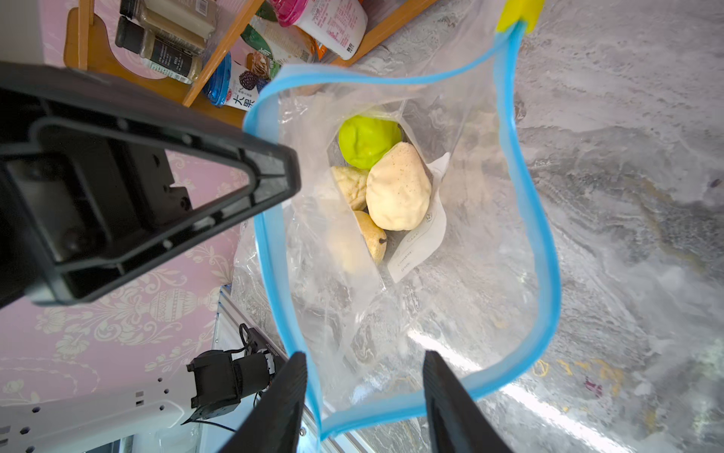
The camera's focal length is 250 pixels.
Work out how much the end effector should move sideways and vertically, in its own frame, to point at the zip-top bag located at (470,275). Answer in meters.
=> Right: 0.110 m; down: 0.075 m.
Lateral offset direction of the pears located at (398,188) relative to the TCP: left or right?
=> Right.
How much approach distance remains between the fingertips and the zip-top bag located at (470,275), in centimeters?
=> 15.1 cm.
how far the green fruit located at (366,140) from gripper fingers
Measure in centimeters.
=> 23.5 cm.
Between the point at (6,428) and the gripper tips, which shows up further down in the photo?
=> The point at (6,428).
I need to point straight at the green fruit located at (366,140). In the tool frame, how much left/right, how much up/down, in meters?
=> Right: 0.002 m; up: 0.036 m.
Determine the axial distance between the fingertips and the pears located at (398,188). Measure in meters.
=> 0.180 m.
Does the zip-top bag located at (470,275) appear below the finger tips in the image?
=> No.
